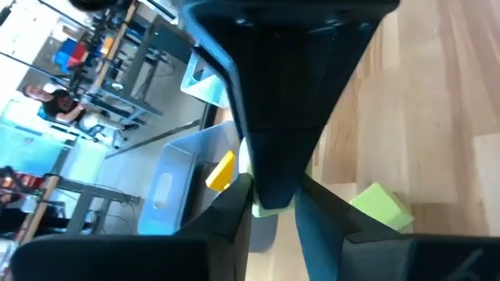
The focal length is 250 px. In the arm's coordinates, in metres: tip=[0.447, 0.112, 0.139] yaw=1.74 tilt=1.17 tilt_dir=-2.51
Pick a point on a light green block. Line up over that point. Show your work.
Light green block: pixel (376, 201)
Spot straight below the gripper: (406, 244)
Offset right in the picture ≈ -0.002 m
Offset up in the picture ≈ 0.027 m
Picture right, in the arm's axes = (cos(yaw), sin(yaw)) = (cos(1.74), sin(1.74)) = (-0.168, 0.986)
Picture up, in the arm's axes = (-sin(yaw), cos(yaw)) = (-0.986, -0.168)
Move = offset right × picture right + offset up × picture up = -0.002 × (-0.168, 0.986) + 0.027 × (-0.986, -0.168) = (-0.026, -0.007) m
Goal = tip + move = (0.447, 0.112) + (-0.026, -0.007) = (0.421, 0.105) m
Distance to move = √((-0.026)² + (-0.007)²) = 0.027 m
Lined up before moving (within 0.02 m)? 0.027 ≥ 0.02, so no
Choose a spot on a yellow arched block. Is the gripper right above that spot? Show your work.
Yellow arched block: pixel (217, 182)
Spot straight below the gripper: (406, 244)
Offset right in the picture ≈ -0.201 m
Offset up in the picture ≈ 0.112 m
Picture right, in the arm's axes = (cos(yaw), sin(yaw)) = (cos(1.74), sin(1.74)) = (-0.168, 0.986)
Picture up, in the arm's axes = (-sin(yaw), cos(yaw)) = (-0.986, -0.168)
Move = offset right × picture right + offset up × picture up = -0.201 × (-0.168, 0.986) + 0.112 × (-0.986, -0.168) = (-0.077, -0.217) m
Goal = tip + move = (0.447, 0.112) + (-0.077, -0.217) = (0.370, -0.105) m
Distance to move = √((-0.077)² + (-0.217)²) = 0.230 m
Lined up (within 0.02 m)? 0.230 ≥ 0.02, so no
